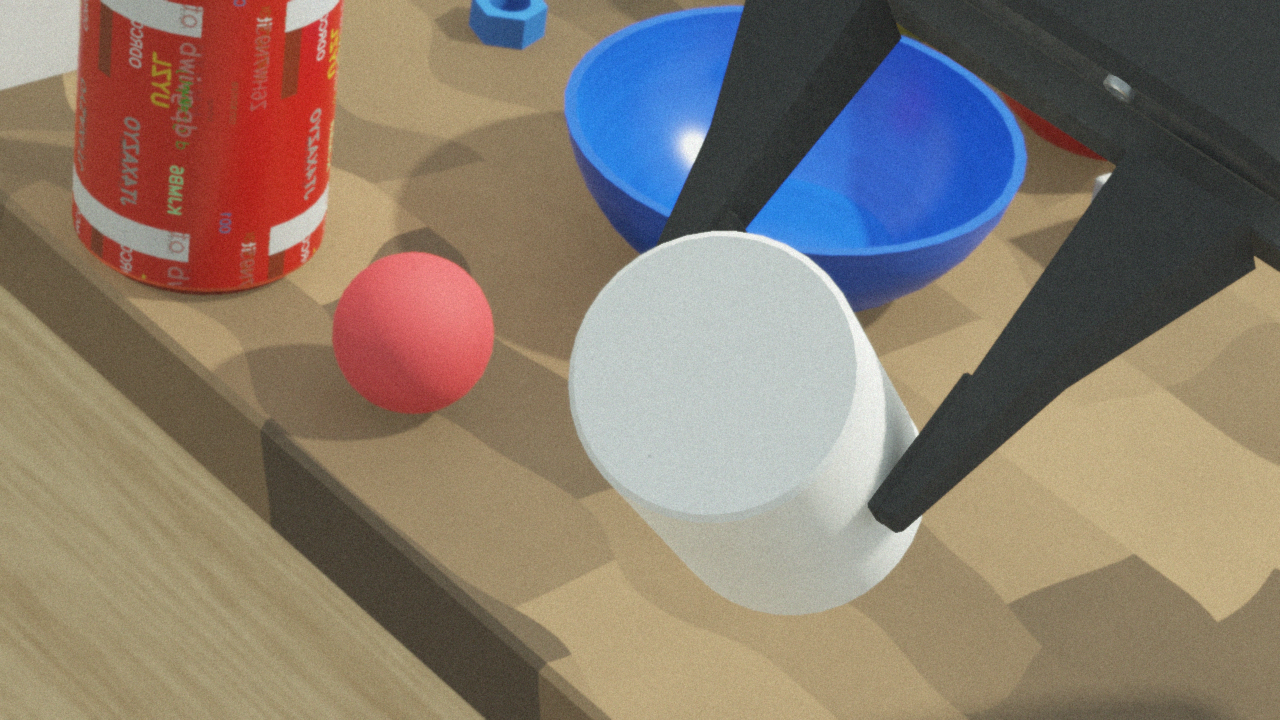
**Question:** Quick one: depth of the nut at (508, 22)? Give it in m. Round it. Answer in JSON.
**Answer:** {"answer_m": 1.06}

**Question:** For this image, is pixel (98, 132) less than 2 m away from the camera? Answer in JSON.
**Answer:** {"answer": true}

**Question:** What distance separates pixel (354, 61) from the camera? Give it in m. Round it. Answer in JSON.
**Answer:** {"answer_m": 1.05}

**Question:** Depth of the cylinder at (743, 419) from the viewer? Give it in m. Round it. Answer in JSON.
**Answer:** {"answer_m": 0.51}

**Question:** Tell me the distance between the camera and the ball at (412, 333). Give it in m. Round it. Answer in JSON.
**Answer:** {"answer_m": 0.89}

**Question:** How far into the scene is pixel (240, 229), counting from the camera? Give it in m. Round it. Answer in JSON.
**Answer:** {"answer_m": 0.94}

**Question:** From the viewpoint of this shot, is pixel (854, 210) under 0.7 m away? Answer in JSON.
**Answer:** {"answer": false}

**Question:** What distance separates pixel (942, 65) from the ball at (412, 333)? Give it in m. Round it. Answer in JSON.
**Answer:** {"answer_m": 0.20}

